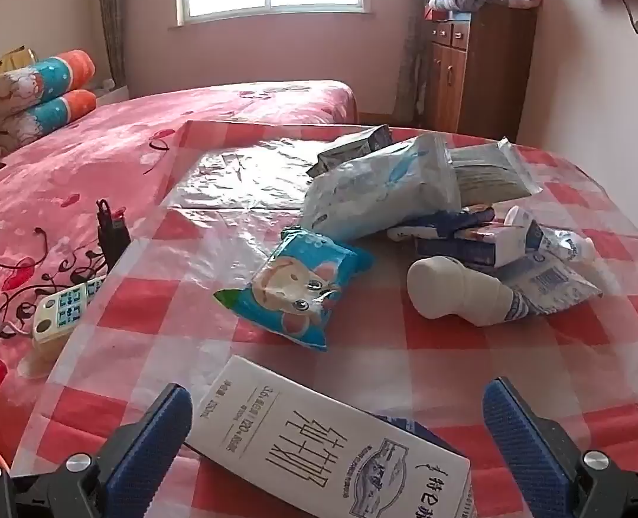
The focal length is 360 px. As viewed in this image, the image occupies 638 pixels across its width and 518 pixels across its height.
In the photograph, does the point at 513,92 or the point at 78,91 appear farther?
the point at 78,91

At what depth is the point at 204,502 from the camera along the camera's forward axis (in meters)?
0.144

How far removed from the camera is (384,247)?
0.999 ft

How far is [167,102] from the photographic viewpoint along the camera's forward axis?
4.725 ft

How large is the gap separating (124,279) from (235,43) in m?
2.648

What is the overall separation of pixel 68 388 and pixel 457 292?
265mm

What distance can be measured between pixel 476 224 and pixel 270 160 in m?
0.289

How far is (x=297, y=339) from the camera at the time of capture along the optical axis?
0.676 feet

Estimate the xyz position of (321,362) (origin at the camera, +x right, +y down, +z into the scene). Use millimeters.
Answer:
(1, 63, 214)

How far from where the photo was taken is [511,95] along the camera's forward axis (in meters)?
1.362

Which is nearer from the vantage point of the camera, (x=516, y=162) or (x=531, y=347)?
(x=531, y=347)

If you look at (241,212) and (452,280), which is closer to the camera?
(452,280)

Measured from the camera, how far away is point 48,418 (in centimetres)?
17.1

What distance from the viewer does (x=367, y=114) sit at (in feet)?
8.381

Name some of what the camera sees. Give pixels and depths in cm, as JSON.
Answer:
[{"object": "white bottle", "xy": [461, 292], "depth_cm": 21.2}, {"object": "tabletop", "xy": [608, 322], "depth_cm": 22.6}, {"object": "blue wipes pack", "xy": [294, 287], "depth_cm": 22.1}, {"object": "white milk carton", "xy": [335, 459], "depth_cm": 13.9}]

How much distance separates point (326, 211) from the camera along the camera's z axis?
0.297 meters

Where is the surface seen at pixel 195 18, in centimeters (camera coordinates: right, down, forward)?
(-98.1, -189.3, 226.0)

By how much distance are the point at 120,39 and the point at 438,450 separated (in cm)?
323.0
